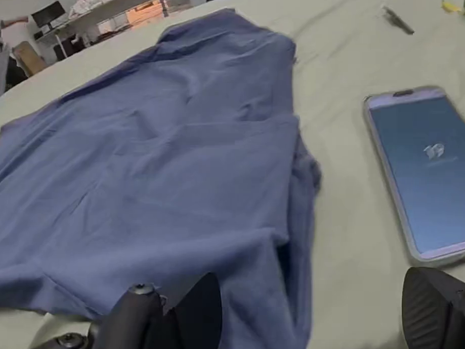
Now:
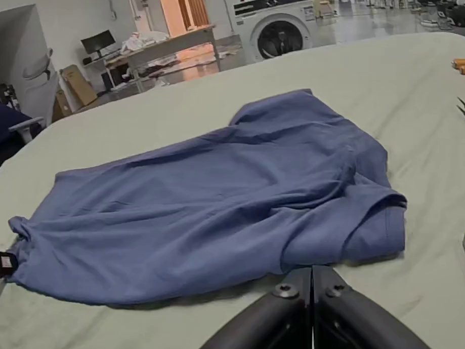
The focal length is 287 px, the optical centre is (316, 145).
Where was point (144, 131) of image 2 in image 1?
[83, 74]
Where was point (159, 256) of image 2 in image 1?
[74, 161]
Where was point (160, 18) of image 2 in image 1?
out of view
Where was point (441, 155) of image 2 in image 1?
[354, 47]
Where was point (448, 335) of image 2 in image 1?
[335, 192]
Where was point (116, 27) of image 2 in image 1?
out of view
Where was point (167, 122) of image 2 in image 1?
[104, 63]
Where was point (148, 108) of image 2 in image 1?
[89, 57]
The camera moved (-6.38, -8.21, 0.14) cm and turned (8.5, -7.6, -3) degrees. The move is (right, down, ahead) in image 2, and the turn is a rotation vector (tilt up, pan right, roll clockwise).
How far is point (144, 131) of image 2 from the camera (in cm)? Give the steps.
Same point in image 1: (83, 74)
Lens distortion: too large to triangulate
Depth ≈ 65.2 cm
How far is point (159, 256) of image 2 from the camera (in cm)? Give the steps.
Same point in image 1: (74, 161)
Lens distortion: too large to triangulate
Depth ≈ 28.2 cm
